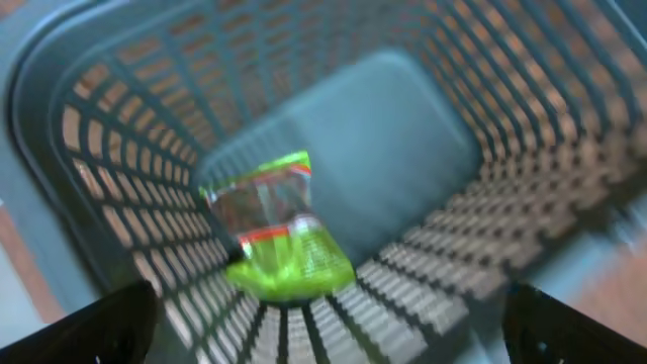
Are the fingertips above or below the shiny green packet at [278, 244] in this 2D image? Below.
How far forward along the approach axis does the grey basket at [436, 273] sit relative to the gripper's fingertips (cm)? About 14.0 centimeters.
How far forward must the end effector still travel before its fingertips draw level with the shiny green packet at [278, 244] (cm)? About 21.7 centimeters.
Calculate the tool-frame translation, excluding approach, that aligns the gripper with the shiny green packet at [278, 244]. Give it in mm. Left 50 millimeters, down 142 millimeters.
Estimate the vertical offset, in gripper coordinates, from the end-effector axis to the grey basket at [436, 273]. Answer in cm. Down 11.4 centimeters.
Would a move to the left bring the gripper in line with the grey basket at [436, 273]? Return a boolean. False
